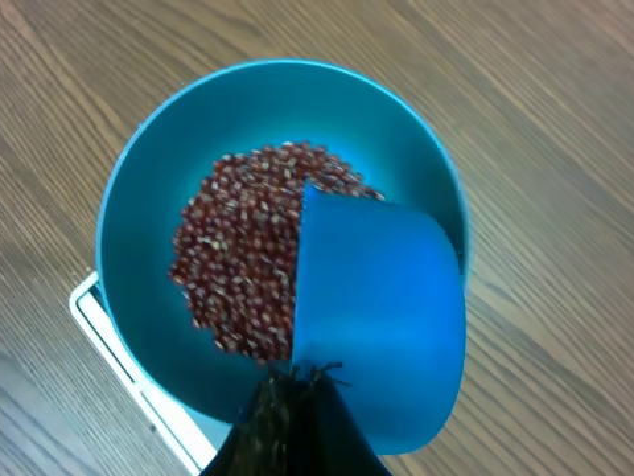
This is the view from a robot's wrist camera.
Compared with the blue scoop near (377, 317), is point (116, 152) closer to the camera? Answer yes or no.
no
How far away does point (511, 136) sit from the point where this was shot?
29.2 cm
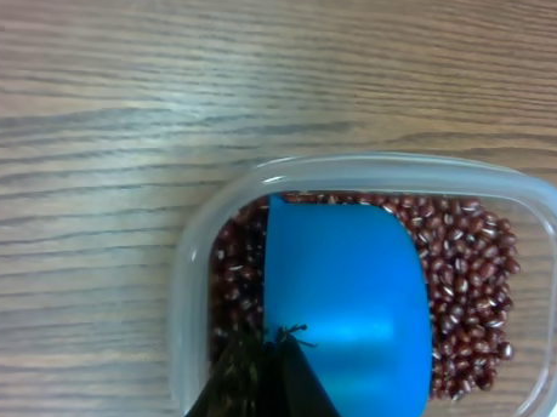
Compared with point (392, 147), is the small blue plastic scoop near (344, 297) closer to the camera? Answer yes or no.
yes
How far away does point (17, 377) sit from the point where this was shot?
18.4 cm
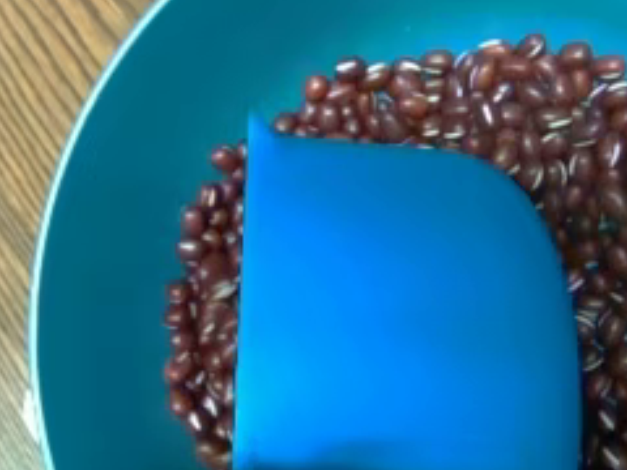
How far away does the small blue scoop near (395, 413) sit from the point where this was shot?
10.6 cm
